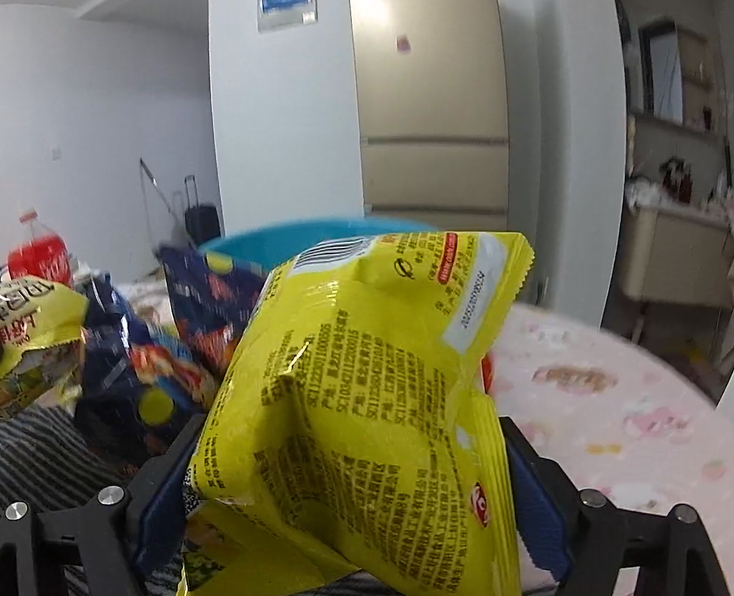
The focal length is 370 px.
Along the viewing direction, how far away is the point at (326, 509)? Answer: ~8.2 cm
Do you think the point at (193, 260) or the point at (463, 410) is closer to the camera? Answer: the point at (463, 410)
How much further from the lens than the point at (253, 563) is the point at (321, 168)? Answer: ~172.3 cm
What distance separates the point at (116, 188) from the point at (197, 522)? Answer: ~318.4 cm
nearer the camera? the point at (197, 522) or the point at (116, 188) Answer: the point at (197, 522)
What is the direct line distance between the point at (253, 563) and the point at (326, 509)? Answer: ~3.4 cm
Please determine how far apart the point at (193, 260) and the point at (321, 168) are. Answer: ~170.9 cm
